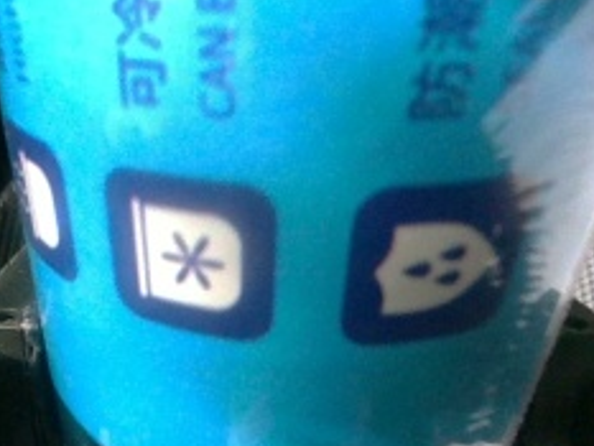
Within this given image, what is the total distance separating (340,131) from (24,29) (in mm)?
28

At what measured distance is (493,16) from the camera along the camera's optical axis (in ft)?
0.136

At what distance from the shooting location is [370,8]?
0.040 meters

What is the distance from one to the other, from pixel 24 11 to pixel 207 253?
0.026 meters

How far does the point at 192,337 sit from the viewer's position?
0.171ft

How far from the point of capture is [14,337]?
0.069m

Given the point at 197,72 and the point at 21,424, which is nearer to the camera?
the point at 197,72

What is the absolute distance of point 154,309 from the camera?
52 mm

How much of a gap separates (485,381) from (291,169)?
0.105ft

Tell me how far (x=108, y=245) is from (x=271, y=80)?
0.022 metres

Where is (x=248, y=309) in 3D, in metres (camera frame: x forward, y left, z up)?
(0.050, 0.005, -0.008)

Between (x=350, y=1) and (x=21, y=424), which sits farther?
(x=21, y=424)

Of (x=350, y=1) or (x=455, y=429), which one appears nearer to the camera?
(x=350, y=1)

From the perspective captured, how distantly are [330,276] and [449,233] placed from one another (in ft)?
0.035

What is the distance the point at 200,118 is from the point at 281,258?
1.4 centimetres

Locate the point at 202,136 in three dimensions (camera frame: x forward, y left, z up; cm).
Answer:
(4.4, 0.8, 0.7)

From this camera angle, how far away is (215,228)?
4.7 cm

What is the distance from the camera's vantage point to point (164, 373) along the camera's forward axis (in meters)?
0.055

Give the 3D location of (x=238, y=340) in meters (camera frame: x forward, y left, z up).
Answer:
(0.052, 0.006, -0.011)

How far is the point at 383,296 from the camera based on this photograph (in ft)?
0.166

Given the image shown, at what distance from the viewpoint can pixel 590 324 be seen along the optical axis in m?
0.080
